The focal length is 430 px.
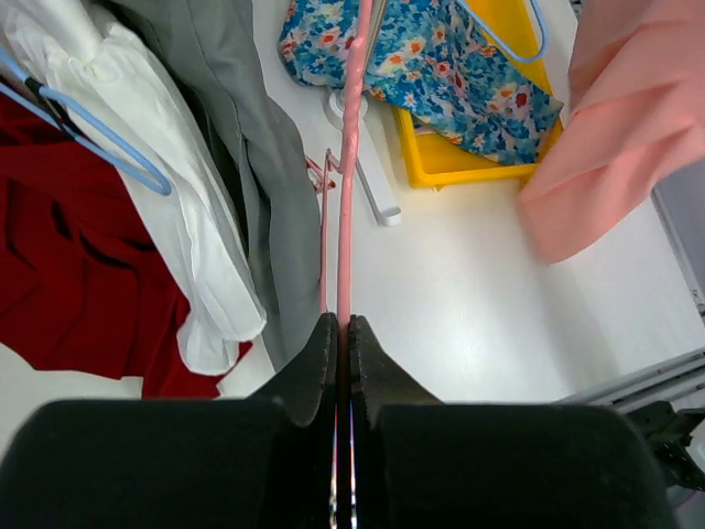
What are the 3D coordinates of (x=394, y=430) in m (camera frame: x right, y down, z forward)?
(0.003, 0.013, 0.035)

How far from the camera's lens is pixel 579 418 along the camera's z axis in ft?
0.110

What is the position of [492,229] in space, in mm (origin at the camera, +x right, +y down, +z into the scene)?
(207, -58, 639)

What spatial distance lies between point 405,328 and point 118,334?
35.2 centimetres

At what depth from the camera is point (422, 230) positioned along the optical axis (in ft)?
2.019

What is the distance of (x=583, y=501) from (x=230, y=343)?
32.8 centimetres

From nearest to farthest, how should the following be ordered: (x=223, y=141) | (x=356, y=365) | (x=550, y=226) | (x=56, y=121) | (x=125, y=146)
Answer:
(x=356, y=365), (x=125, y=146), (x=56, y=121), (x=223, y=141), (x=550, y=226)

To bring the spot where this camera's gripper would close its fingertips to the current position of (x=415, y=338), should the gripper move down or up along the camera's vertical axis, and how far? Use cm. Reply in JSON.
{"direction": "down", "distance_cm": 7.5}

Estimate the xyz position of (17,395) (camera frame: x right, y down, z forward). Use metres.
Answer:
(-0.375, 0.141, 0.472)

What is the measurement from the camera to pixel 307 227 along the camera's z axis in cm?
25.5

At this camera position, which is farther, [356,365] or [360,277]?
[360,277]

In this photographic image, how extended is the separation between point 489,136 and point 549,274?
0.745ft

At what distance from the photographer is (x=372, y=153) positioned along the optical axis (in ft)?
1.983

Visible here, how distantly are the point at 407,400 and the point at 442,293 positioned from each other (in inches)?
21.08

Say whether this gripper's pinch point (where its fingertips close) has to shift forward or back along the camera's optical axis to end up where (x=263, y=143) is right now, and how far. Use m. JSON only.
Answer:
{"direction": "forward", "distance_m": 0.055}

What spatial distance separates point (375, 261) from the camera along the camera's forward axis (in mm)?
591

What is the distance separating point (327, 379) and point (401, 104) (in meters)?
0.548

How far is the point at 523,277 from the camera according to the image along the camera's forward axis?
63.3cm

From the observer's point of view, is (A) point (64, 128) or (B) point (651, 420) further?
(B) point (651, 420)

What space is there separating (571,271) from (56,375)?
0.700m

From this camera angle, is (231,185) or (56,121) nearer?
(56,121)

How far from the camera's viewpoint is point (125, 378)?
1.630ft

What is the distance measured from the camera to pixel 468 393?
0.577 m

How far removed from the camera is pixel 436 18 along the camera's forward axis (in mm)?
612

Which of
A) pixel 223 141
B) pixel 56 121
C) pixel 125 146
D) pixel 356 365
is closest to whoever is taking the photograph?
pixel 356 365

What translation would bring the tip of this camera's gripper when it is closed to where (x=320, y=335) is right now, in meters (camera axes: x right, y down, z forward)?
(-0.008, -0.001, -0.030)

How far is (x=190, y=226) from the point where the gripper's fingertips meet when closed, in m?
0.125
